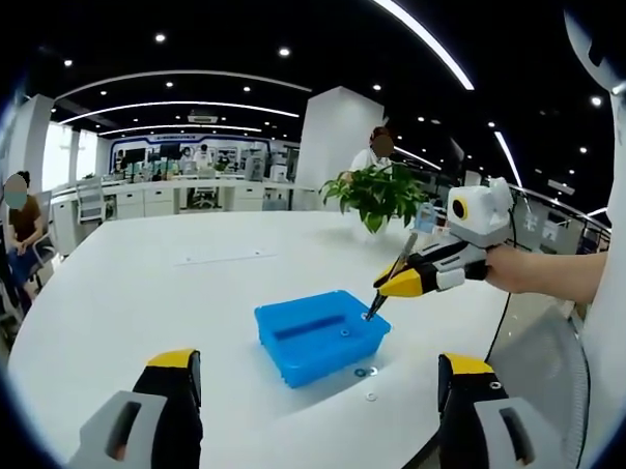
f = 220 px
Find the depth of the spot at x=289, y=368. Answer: about 20.1 cm
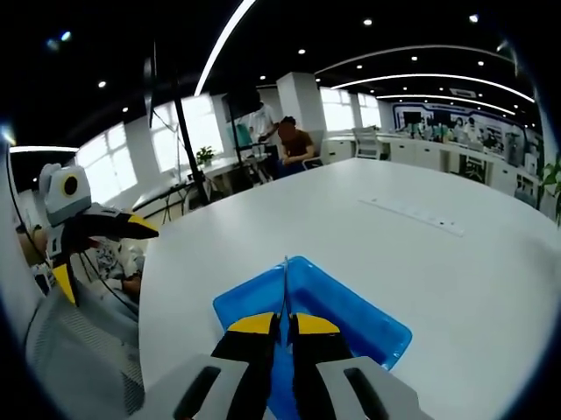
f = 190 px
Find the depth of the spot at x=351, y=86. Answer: about 429.4 cm
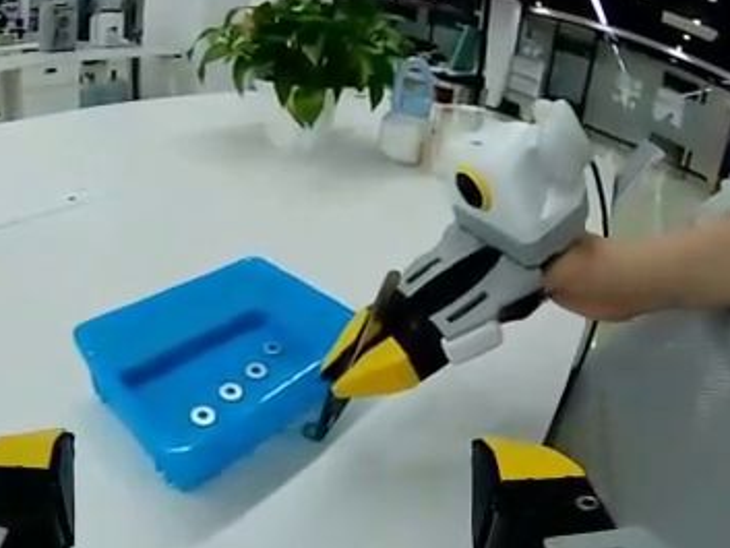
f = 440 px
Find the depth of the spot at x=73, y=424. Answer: about 22.7 cm
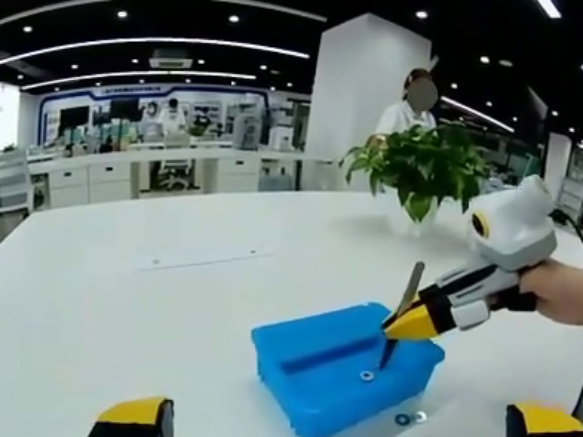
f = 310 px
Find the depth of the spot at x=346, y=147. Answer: about 302.6 cm
